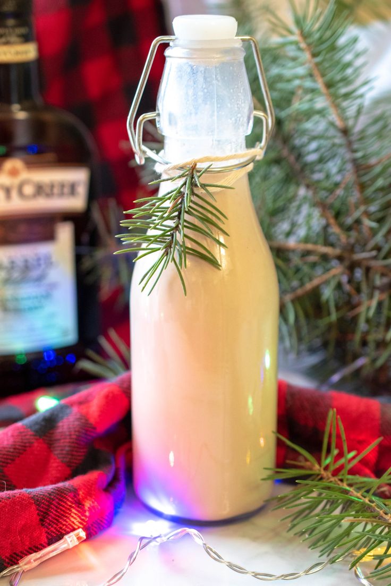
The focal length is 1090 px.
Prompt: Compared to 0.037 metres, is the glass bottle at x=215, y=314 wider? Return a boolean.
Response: true

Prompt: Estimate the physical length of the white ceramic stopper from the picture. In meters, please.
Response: 0.025 metres

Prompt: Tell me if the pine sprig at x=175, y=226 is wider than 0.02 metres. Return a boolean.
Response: true

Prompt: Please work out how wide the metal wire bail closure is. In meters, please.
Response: 0.057 metres

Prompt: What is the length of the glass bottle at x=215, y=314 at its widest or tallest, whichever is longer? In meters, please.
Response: 0.205 metres

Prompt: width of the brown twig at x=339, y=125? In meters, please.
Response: 0.004 metres

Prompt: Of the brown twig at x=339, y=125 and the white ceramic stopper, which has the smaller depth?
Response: the white ceramic stopper

